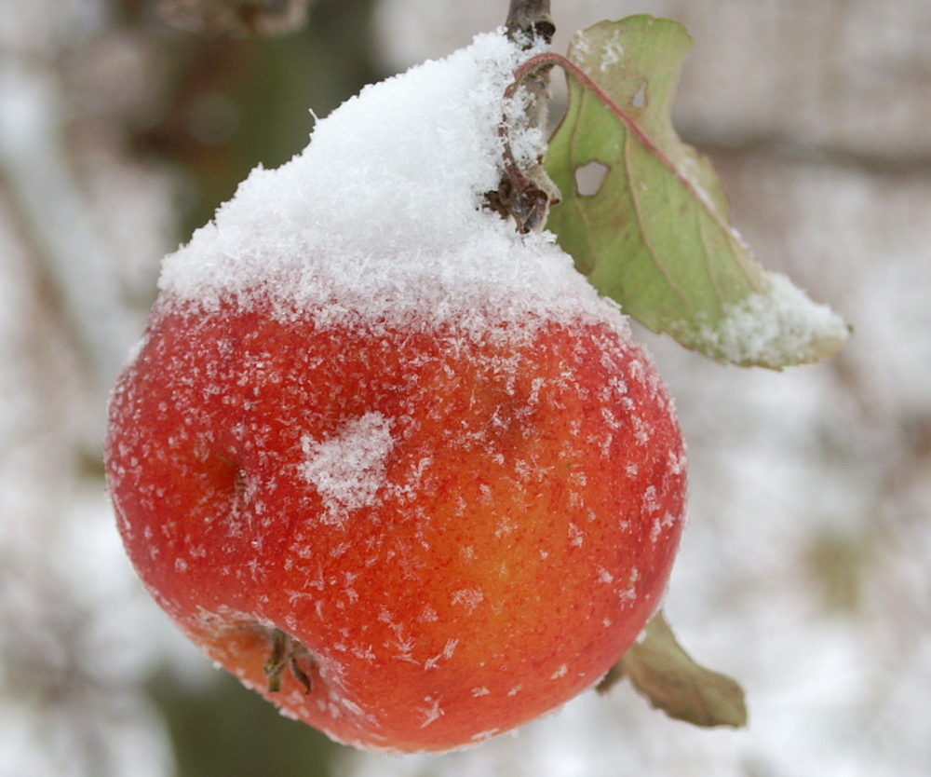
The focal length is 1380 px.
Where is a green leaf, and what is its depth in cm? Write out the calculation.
Pixel: (665, 211)
Edges: (570, 46), (760, 364)
Size in the image = √((760 - 570)² + (364 - 46)²) = 370 px
Actual size ≈ 4.6 cm
Distance from the camera = focal length × actual size / size in the image = 1380 × 4.6 / 370 = 17.2 cm
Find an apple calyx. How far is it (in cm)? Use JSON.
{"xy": [287, 661], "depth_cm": 15.7}
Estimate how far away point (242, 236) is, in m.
0.160
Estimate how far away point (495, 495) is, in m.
0.143
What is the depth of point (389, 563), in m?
0.141
